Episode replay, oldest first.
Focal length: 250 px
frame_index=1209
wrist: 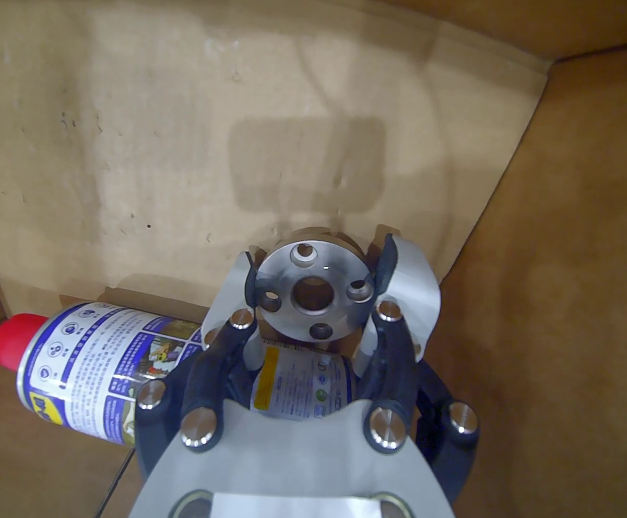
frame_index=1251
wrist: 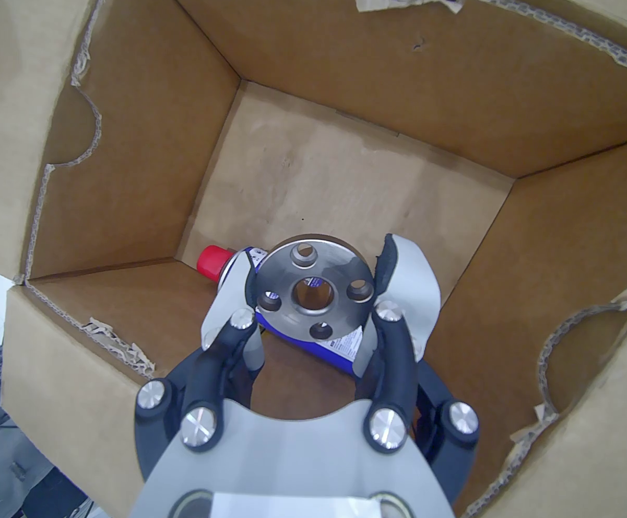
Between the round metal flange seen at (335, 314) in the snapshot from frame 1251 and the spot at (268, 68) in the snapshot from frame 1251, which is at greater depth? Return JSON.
{"estimate": "spot at (268, 68) in the snapshot from frame 1251"}
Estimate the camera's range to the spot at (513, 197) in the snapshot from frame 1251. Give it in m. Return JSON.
{"estimate_m": 0.207}
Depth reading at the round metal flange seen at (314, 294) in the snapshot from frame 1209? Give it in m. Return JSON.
{"estimate_m": 0.119}
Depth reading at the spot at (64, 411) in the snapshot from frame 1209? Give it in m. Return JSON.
{"estimate_m": 0.101}
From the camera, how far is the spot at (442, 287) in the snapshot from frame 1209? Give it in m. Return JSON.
{"estimate_m": 0.136}
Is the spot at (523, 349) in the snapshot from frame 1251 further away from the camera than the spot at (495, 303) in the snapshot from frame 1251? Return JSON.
{"estimate": false}
